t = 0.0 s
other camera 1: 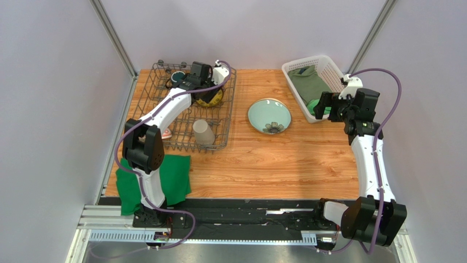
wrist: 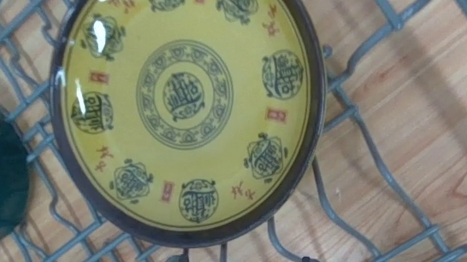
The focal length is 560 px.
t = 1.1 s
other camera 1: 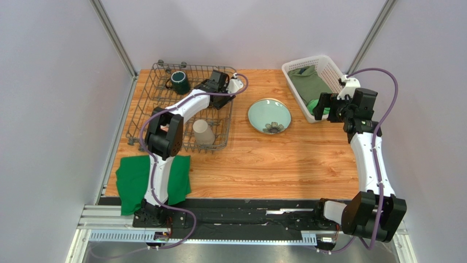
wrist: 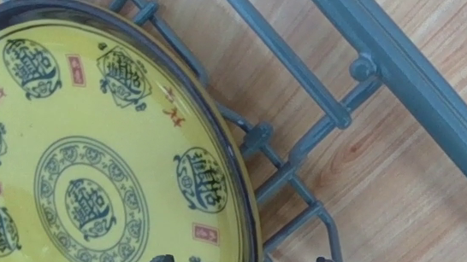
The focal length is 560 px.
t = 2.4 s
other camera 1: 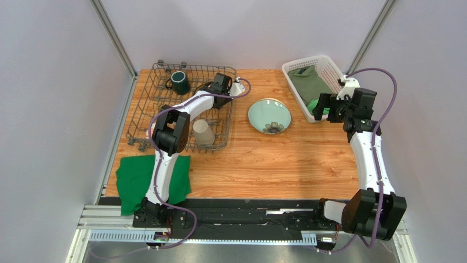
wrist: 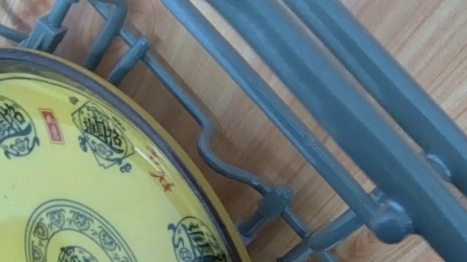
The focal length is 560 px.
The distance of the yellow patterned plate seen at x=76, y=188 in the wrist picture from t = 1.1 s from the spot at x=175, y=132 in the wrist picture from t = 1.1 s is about 0.055 meters.
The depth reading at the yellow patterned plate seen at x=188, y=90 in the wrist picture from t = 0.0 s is 0.289 meters.
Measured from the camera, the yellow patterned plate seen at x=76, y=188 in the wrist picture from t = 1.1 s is 0.210 meters away.
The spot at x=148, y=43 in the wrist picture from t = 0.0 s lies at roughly 0.297 meters from the camera.
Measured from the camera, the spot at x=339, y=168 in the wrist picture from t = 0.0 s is 0.286 meters away.
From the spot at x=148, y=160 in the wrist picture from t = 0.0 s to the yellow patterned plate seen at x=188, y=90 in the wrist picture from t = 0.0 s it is 0.043 meters.
